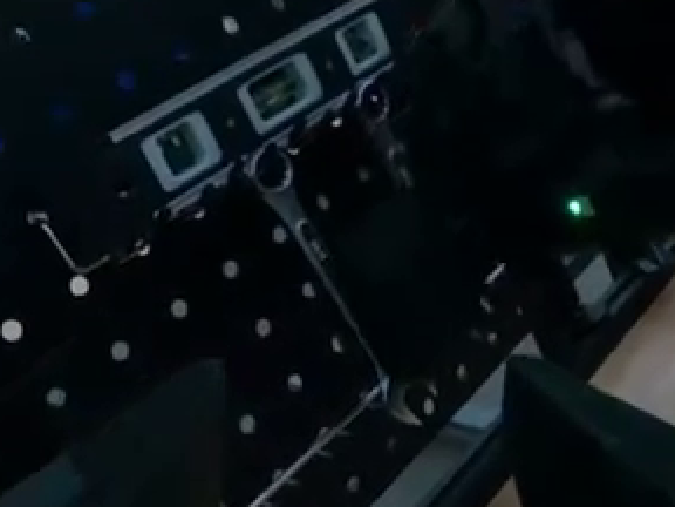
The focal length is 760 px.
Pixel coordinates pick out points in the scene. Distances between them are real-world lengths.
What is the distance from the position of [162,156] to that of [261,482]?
158 millimetres

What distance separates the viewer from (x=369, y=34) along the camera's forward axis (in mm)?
377

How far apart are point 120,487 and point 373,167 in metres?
0.349

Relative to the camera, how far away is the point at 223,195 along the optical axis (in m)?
0.349

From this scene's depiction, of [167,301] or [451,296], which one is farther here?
[167,301]

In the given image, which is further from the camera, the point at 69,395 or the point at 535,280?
the point at 535,280

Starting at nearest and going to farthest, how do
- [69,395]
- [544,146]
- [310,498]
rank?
[544,146] → [69,395] → [310,498]

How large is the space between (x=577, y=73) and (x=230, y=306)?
180 millimetres

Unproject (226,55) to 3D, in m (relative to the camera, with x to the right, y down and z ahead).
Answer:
(-0.053, -0.093, 0.355)

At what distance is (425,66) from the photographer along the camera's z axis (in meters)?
0.285

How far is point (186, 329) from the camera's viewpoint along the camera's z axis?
33.3 cm

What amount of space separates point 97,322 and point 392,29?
20.6 centimetres

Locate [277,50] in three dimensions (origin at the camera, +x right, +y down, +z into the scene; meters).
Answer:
(-0.028, -0.092, 0.343)

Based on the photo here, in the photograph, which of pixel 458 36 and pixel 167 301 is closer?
pixel 458 36

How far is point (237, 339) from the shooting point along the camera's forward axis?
1.145 feet

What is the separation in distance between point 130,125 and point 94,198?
3.3 centimetres

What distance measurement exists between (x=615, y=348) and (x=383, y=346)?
0.265 metres

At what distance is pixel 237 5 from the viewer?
361mm

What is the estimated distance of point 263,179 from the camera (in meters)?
0.329

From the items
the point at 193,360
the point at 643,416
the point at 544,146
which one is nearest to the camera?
the point at 643,416

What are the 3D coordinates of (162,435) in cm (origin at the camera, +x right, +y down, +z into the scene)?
(-1.8, 1.9, 7.7)

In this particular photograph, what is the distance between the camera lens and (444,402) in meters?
0.428

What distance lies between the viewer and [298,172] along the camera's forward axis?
1.234 ft
